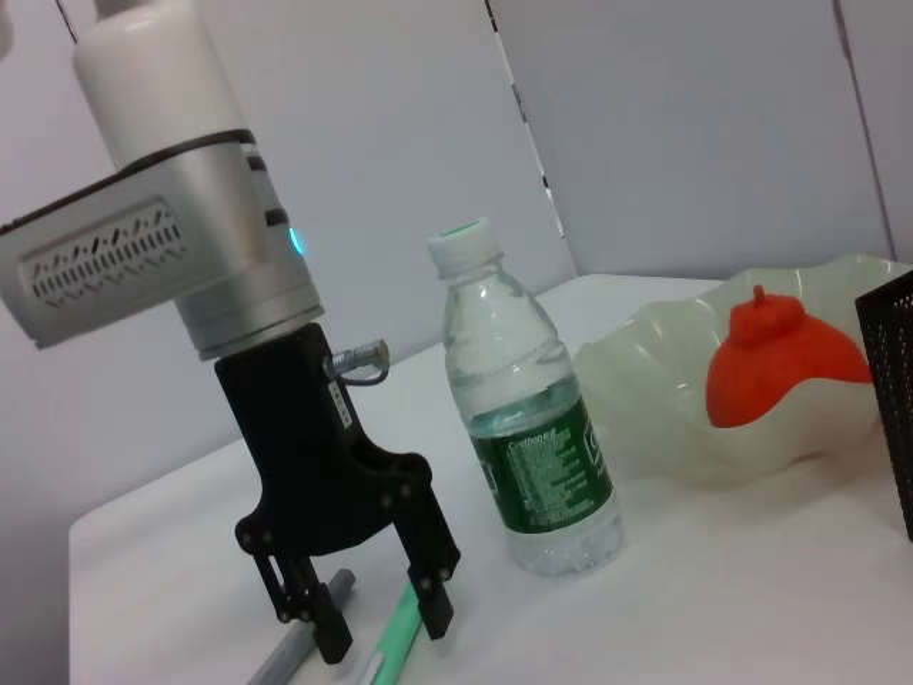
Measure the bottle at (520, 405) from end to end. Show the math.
Actual size: about 17.5 cm
Edge pixels: (461, 227), (576, 571)
Apparent size = sqrt((576 - 461)^2 + (571 - 227)^2) = 363 px
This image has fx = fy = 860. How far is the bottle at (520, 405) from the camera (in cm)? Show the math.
Distance = focal length * actual size / apparent size = 860 * 17.5 / 363 = 41.5 cm
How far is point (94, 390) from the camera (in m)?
0.805
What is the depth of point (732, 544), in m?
0.404
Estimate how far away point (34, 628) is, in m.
0.807
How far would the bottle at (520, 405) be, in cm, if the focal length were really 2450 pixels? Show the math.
Distance = focal length * actual size / apparent size = 2450 * 17.5 / 363 = 118.1 cm
